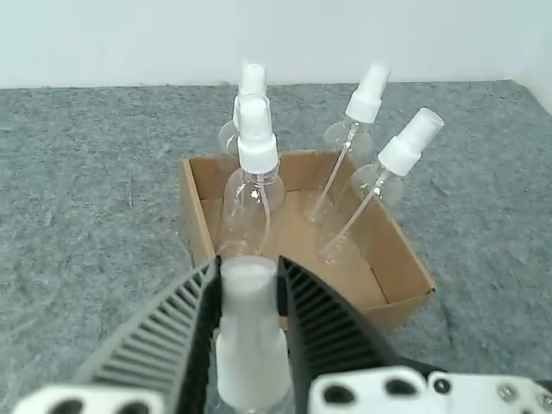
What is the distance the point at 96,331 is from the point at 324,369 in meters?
0.216

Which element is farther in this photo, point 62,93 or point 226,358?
point 62,93

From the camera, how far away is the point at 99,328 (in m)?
0.254

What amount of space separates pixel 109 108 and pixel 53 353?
0.219 m

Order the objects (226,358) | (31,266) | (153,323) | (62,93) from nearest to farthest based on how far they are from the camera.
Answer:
(153,323) → (226,358) → (31,266) → (62,93)

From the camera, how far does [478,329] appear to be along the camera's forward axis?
0.304 metres

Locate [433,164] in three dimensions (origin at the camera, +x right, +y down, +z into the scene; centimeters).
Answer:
(17.0, -5.0, 42.0)

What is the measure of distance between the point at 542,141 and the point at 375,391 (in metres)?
0.522

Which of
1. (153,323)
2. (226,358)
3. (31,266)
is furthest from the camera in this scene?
(31,266)

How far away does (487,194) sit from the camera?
0.403m

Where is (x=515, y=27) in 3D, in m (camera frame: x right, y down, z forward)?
(0.356, -0.272, 0.575)

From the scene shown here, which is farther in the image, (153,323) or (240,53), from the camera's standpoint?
(240,53)

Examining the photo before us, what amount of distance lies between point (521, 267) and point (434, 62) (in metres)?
0.339

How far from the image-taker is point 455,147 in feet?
1.462

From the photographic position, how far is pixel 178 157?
341 mm

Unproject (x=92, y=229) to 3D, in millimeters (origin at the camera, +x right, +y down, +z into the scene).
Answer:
(-136, 15, 291)

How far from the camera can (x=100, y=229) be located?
0.958ft

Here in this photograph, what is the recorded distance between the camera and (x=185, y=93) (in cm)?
38.7

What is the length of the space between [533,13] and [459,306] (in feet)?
1.642

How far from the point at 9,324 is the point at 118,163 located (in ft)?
0.466

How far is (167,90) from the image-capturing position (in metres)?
0.387

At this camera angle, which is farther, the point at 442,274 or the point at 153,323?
the point at 442,274

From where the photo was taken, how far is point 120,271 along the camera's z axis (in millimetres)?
276
